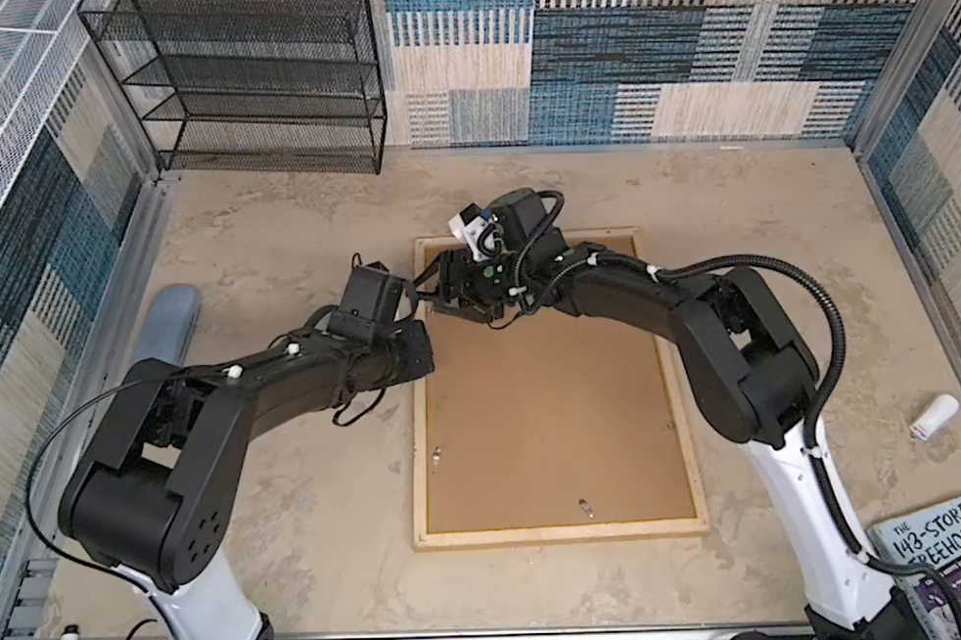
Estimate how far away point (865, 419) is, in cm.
93.5
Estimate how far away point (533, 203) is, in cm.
85.8
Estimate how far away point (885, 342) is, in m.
0.996
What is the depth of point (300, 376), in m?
0.620
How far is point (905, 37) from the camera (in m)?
1.094
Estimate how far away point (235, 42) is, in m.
1.104
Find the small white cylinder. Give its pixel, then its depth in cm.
(942, 409), 90.9 cm
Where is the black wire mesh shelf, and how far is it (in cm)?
(230, 62), 113.0 cm
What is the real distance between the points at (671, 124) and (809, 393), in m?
0.692
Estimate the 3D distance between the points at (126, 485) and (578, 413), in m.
0.578
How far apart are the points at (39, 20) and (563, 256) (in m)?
0.702
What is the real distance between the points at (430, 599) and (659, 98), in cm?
81.5
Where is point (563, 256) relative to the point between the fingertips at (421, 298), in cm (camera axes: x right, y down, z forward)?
17.2, -6.4, -16.6
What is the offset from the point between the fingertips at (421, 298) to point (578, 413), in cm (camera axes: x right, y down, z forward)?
20.3, 13.8, -6.3
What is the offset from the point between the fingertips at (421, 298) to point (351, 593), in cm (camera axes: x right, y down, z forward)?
-6.2, 30.4, -18.3
